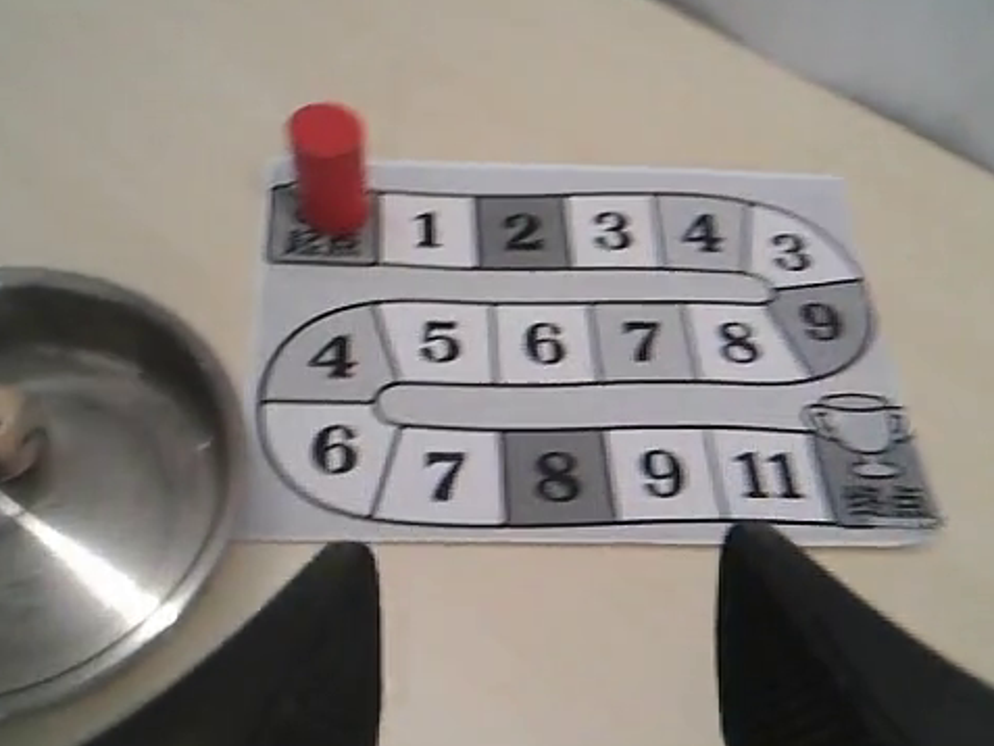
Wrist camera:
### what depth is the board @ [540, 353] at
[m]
The distance between the lens and the board @ [540, 353] is 0.470 m.

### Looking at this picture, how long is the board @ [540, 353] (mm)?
Measured along its longest side, the board @ [540, 353] is about 295 mm.

